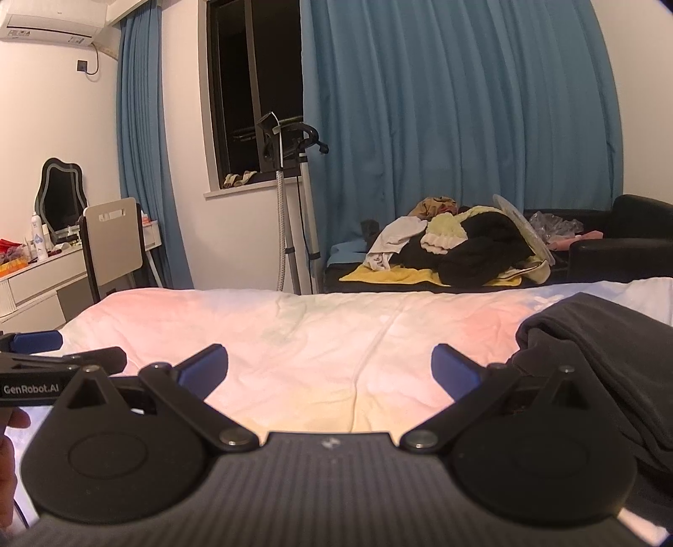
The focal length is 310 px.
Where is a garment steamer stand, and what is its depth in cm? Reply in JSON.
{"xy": [269, 124], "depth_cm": 116.0}
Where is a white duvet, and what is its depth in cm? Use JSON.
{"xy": [335, 363], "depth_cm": 40.7}
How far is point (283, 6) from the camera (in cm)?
134.1
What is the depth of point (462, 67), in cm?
115.6
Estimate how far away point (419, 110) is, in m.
1.293
